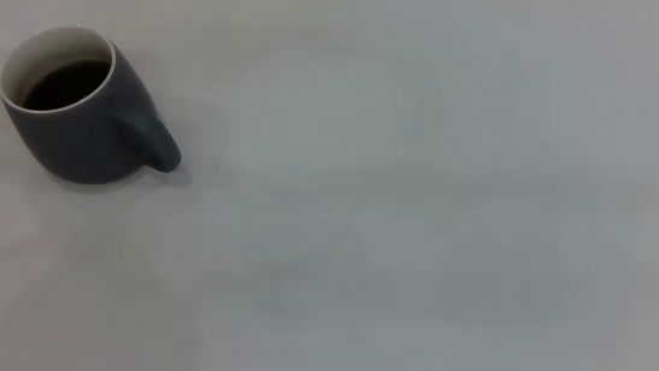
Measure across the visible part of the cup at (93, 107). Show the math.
Real size ≈ 9.2 cm
Endpoints: (26, 144), (141, 82)
Size in pixels = sqrt((141 - 26)^2 + (144 - 82)^2) = 131 px
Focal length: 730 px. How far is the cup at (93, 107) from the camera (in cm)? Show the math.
Depth = focal length * real size / size in pixels = 730 * 9.2 / 131 = 51.3 cm
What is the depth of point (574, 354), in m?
0.500
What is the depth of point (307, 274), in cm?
53.0
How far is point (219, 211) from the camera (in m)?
0.556
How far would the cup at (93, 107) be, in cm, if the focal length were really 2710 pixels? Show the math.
Depth = focal length * real size / size in pixels = 2710 * 9.2 / 131 = 190.3 cm
